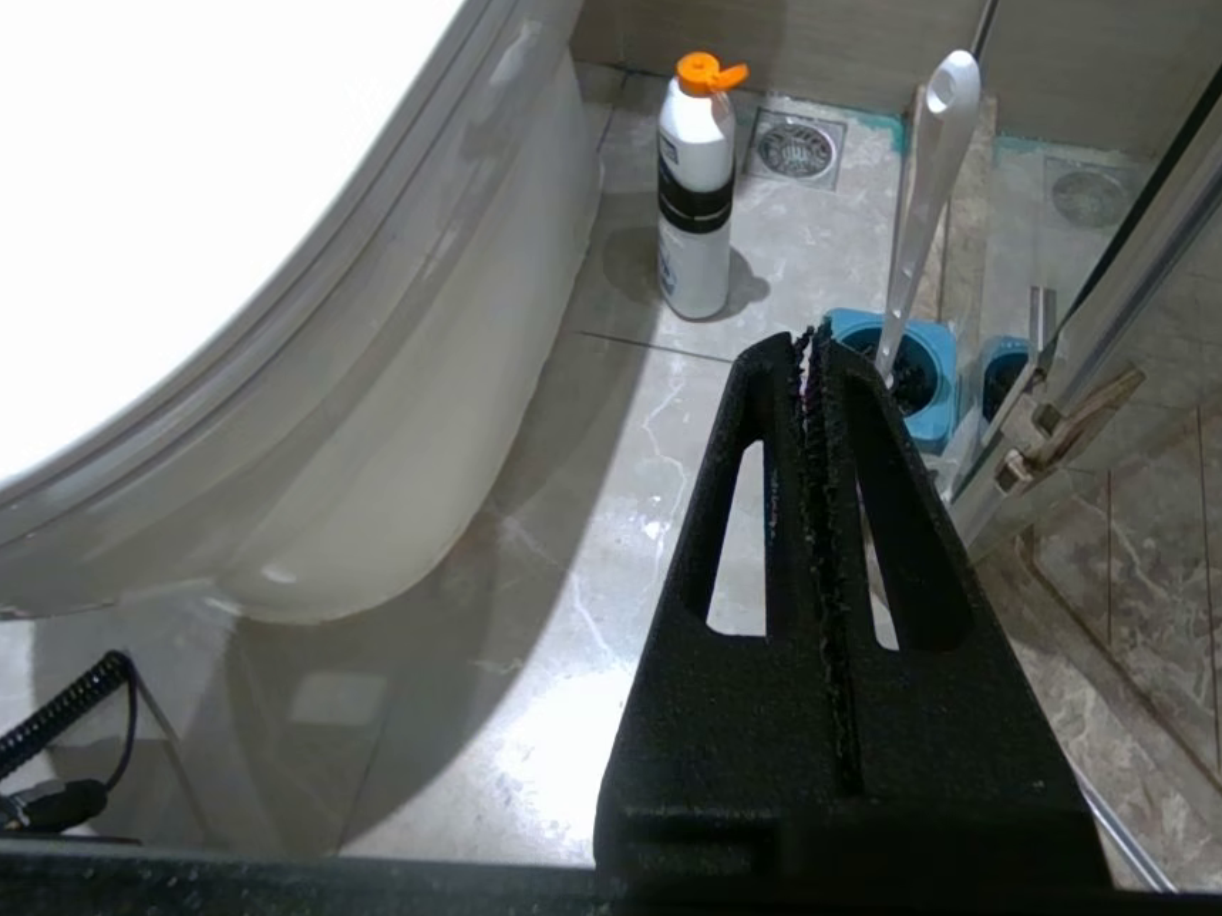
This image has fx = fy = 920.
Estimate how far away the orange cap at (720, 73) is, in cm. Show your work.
Real span: about 5.2 cm
Edge pixels: (677, 73), (747, 73)
Span in the image = 747 - 677 = 70 px
Distance = focal length * real span / span in the image = 920 * 5.2 / 70 = 68.3 cm
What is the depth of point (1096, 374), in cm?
40.7
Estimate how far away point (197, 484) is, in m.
0.373
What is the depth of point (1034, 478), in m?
0.496
